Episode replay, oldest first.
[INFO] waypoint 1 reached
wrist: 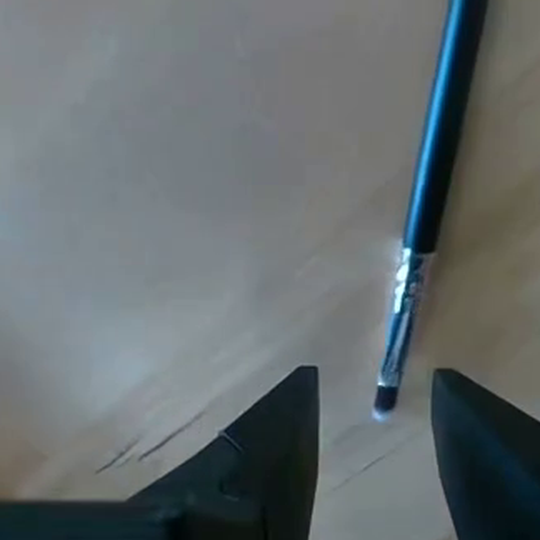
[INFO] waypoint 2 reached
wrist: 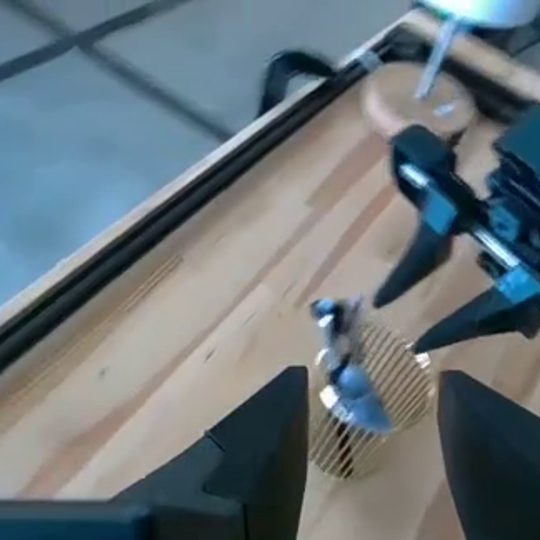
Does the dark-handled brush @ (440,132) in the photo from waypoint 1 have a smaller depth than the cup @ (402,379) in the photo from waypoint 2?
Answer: yep
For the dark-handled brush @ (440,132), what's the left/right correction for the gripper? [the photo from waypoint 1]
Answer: right: 0.8 centimeters
